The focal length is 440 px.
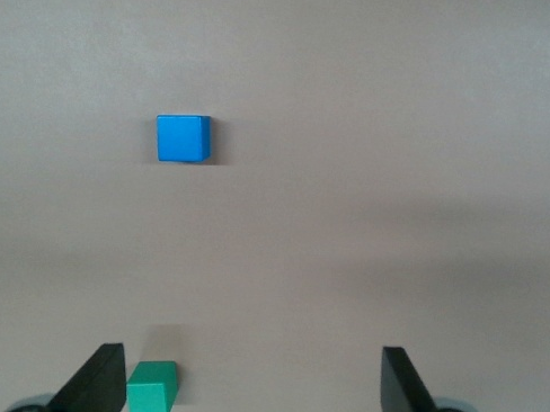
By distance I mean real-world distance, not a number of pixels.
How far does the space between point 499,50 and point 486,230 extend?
21.6cm

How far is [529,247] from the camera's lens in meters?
0.541

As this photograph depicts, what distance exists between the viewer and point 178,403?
0.603 meters

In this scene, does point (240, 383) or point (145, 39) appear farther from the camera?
point (240, 383)

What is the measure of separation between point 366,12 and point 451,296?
36.6cm

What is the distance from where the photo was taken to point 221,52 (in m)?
0.501

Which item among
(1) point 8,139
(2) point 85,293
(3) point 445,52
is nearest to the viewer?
(3) point 445,52

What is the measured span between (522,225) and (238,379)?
42.0 centimetres

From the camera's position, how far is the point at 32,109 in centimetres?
52.2

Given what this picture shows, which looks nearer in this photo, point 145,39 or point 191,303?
point 145,39

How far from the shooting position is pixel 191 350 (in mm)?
585

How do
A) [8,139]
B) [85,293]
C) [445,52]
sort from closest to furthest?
[445,52], [8,139], [85,293]

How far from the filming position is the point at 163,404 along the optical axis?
0.547m

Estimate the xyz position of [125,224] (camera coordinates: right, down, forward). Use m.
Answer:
(-0.186, 0.023, 0.550)

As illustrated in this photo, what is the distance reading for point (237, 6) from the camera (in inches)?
19.30

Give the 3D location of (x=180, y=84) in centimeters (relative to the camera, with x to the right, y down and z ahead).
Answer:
(-11.0, -14.2, 51.1)

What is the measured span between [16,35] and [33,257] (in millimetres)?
270

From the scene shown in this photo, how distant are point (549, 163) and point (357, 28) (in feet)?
0.934

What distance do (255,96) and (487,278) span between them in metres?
0.372

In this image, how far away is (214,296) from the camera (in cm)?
56.7

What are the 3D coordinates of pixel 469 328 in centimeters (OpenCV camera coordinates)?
(25.6, 16.1, 56.7)

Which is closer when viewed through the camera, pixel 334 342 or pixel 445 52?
pixel 445 52

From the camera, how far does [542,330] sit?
564mm
